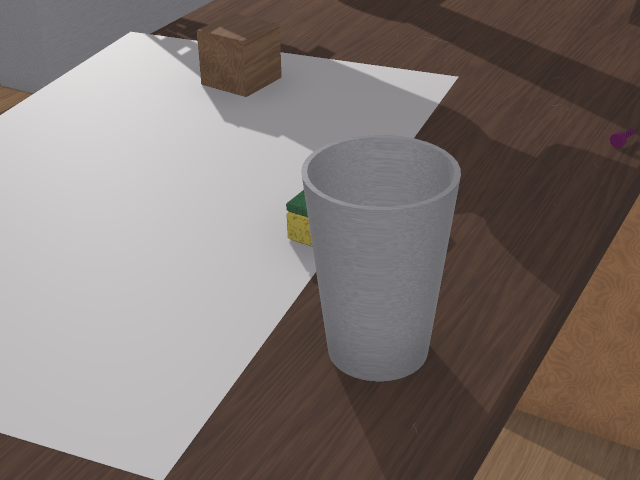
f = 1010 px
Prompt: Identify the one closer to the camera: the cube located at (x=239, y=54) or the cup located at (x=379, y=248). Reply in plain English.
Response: Comparing the cube located at (x=239, y=54) with the cup located at (x=379, y=248), the nearer to the camera is the cup.

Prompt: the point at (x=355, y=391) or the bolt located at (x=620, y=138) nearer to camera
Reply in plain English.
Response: When the point at (x=355, y=391) and the bolt located at (x=620, y=138) are compared by distance to the camera, the closer is the point at (x=355, y=391).

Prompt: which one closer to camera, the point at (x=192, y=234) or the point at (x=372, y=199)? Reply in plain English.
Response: Of the two, the point at (x=192, y=234) and the point at (x=372, y=199), the one nearest the camera is the point at (x=372, y=199).

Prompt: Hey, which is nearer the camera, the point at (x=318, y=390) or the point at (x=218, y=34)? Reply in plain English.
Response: Comparing the point at (x=318, y=390) with the point at (x=218, y=34), the nearer to the camera is the point at (x=318, y=390).

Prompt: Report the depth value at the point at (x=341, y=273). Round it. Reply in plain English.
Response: The point at (x=341, y=273) is at a depth of 51 centimeters.

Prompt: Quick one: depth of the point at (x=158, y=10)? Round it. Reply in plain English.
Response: The depth at the point at (x=158, y=10) is 322 centimeters.

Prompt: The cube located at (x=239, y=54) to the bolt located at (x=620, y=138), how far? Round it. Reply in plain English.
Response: The distance of the cube located at (x=239, y=54) from the bolt located at (x=620, y=138) is about 32 centimeters.

